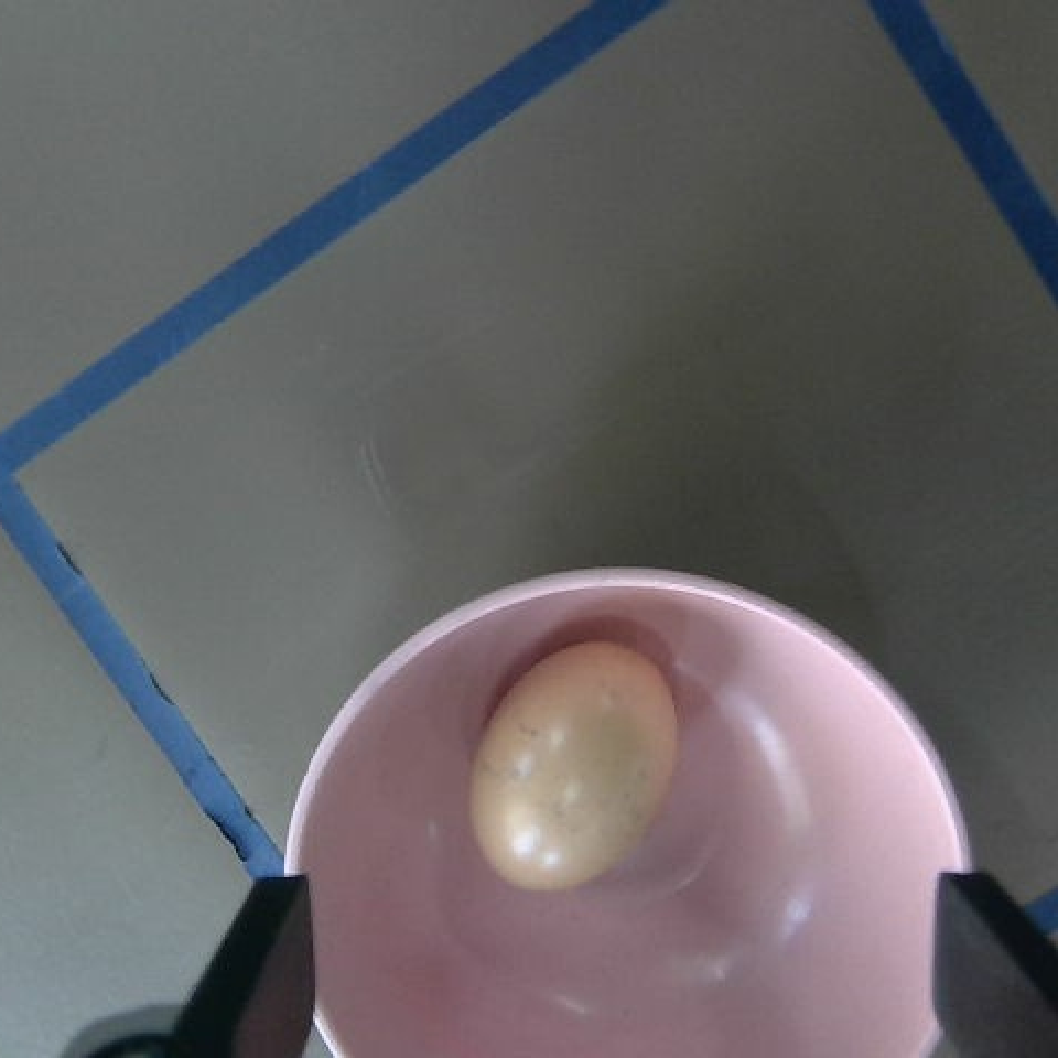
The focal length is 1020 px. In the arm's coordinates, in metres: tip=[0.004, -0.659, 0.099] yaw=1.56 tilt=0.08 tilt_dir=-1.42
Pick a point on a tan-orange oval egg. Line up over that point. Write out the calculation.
Tan-orange oval egg: at (576, 763)
Where the gripper would land: (616, 766)
Offset right in the picture ~ -0.009 m
Offset up in the picture ~ 0.001 m
Picture right, in the arm's axes = (cos(yaw), sin(yaw)) = (cos(1.56), sin(1.56)) = (0.011, 1.000)
Picture up, in the arm's axes = (-sin(yaw), cos(yaw)) = (-1.000, 0.011)
Move = offset right * picture right + offset up * picture up = -0.009 * (0.011, 1.000) + 0.001 * (-1.000, 0.011) = (-0.001, -0.009) m
Target = tip + move = (0.004, -0.659) + (-0.001, -0.009) = (0.003, -0.668) m
Length of the move = sqrt((-0.001)**2 + (-0.009)**2) = 0.009 m
Lined up already (within 0.02 m)? 0.009 < 0.02, so yes
